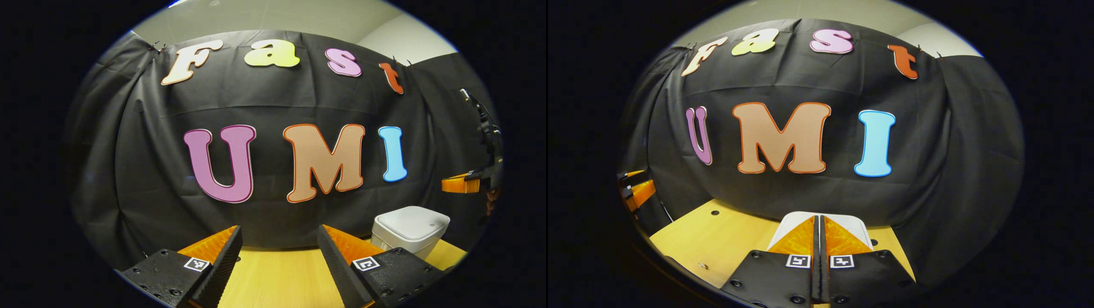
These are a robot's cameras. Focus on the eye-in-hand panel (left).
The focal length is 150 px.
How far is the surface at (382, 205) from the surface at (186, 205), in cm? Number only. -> 82.1
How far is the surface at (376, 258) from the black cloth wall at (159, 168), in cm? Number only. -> 70.7
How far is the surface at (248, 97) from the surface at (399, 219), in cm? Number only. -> 65.7
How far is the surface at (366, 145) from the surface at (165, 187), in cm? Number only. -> 83.8
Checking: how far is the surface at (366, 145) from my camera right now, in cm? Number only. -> 49.1
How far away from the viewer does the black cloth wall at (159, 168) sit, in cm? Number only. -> 50.0
